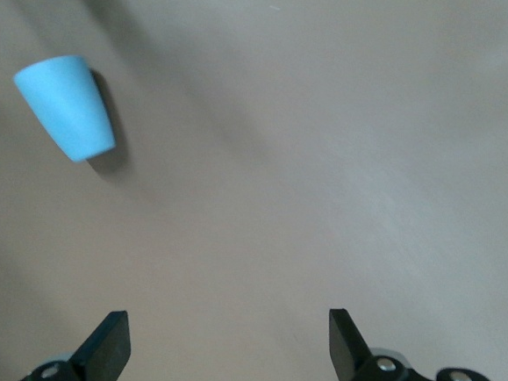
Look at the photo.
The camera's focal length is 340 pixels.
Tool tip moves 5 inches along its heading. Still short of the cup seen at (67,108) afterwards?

Yes

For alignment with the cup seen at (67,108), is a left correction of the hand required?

Yes

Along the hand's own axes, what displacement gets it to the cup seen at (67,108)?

Left 7.8 inches; up 5.0 inches; forward 9.3 inches

